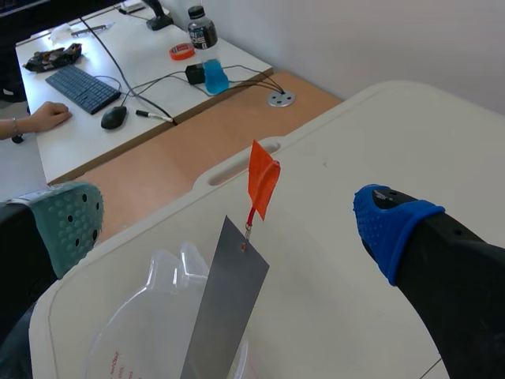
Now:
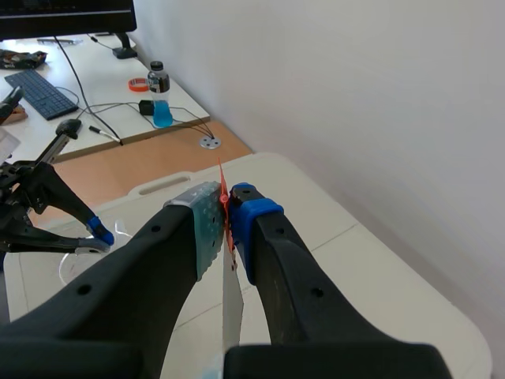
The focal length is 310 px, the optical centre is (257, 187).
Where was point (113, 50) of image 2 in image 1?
[146, 22]
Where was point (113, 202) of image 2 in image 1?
[173, 204]
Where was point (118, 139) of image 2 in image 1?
[170, 118]
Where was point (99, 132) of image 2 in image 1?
[147, 115]
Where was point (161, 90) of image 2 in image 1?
[208, 44]
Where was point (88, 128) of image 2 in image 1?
[135, 113]
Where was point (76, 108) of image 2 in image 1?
[119, 94]
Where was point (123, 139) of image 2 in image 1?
[176, 117]
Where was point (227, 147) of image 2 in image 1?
[304, 100]
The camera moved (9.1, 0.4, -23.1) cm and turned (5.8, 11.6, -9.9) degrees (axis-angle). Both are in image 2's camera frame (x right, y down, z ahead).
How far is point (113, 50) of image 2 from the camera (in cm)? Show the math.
In image 1: (146, 22)
Lens distortion: small
With the camera's turn undone = (146, 22) rotated by (-5.8, -11.6, 9.9) degrees = (107, 26)
Shift in y = 26 - 50 = -24 px
Pixels from centre = 26 - 187 = -161 px
Depth = (focal length * move down - pixels from centre * move ahead) / shift = (310 * 0.4 - (-161) * (-23.1)) / (-24) = (124 - 3719.1) / (-24) = -3595.1 / (-24) = 149.8 cm
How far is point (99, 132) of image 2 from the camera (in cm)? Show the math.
In image 1: (147, 115)
Lens distortion: small
With the camera's turn undone = (147, 115) rotated by (-5.8, -11.6, 9.9) degrees = (87, 118)
Shift in y = 118 - 132 = -14 px
Pixels from centre = 118 - 187 = -69 px
Depth = (focal length * move down - pixels from centre * move ahead) / shift = (310 * 0.4 - (-69) * (-23.1)) / (-14) = (124 - 1593.9) / (-14) = -1469.9 / (-14) = 105.0 cm
